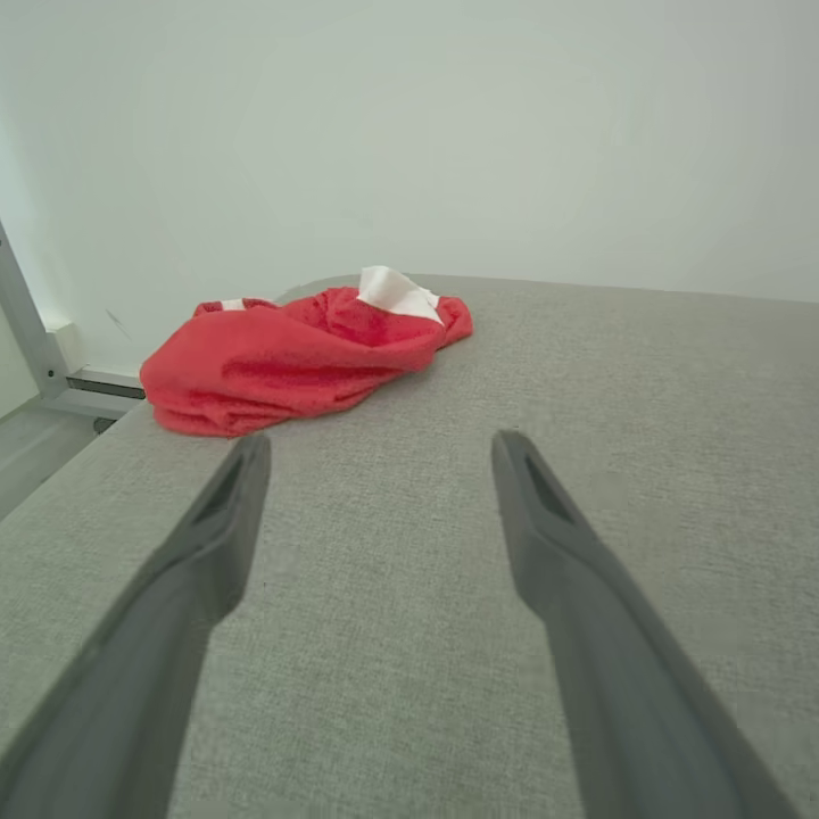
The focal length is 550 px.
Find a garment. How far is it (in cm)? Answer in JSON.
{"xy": [259, 365], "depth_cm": 30.9}
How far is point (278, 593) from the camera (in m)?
0.24
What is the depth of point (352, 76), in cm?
61.4
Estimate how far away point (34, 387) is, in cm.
88.7
